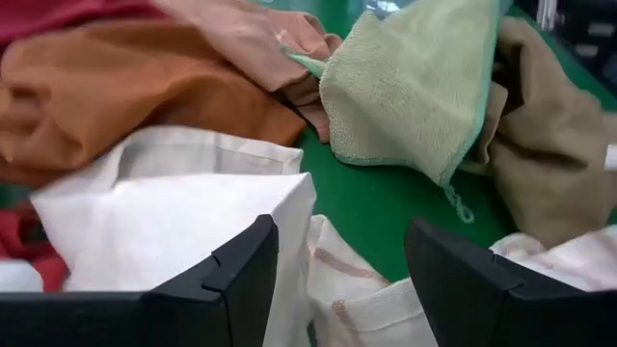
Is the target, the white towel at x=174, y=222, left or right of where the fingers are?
left
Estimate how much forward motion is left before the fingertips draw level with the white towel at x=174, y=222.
approximately 3.8cm
